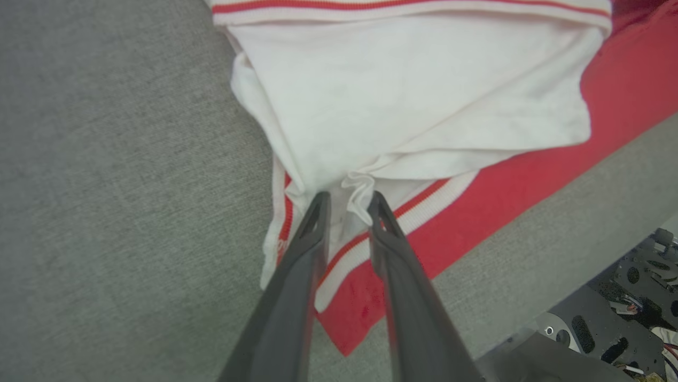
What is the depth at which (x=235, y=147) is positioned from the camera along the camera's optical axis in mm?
106

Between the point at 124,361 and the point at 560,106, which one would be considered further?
the point at 560,106

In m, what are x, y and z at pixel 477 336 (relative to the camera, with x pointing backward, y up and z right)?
(-0.126, -0.071, 0.067)

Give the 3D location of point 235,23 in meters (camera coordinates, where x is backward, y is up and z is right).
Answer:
(-0.101, 0.067, -0.041)

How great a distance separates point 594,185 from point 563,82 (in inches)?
2.34

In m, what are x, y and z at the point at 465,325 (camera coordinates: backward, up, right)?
(-0.124, -0.064, 0.060)

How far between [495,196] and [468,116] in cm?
4.1

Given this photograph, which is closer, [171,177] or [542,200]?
[171,177]

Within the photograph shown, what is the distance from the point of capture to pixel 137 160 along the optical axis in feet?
0.327

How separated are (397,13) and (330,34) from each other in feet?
0.103

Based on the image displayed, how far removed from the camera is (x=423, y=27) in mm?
115

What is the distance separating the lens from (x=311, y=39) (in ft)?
0.354

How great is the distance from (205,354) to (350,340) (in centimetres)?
6.0

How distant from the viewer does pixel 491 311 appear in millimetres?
126

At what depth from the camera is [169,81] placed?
102mm

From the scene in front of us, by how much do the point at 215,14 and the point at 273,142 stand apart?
5.6cm

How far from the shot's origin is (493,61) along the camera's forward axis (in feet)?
0.393

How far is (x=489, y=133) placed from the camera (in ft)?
0.391

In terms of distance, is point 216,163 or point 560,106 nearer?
point 216,163

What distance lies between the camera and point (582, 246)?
135 mm
